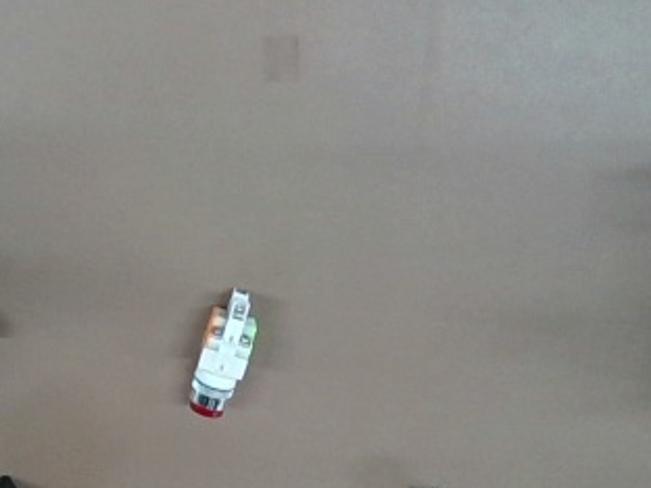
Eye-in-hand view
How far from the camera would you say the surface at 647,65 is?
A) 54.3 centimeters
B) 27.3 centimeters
A
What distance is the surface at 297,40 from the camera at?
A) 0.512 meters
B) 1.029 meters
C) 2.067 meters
A
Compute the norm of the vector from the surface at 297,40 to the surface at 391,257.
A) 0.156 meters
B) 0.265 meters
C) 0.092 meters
A
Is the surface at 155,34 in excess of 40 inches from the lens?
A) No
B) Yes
A
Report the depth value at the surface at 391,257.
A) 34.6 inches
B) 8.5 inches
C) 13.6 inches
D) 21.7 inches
D
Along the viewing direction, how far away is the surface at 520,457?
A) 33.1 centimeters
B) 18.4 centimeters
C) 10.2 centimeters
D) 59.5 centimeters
D
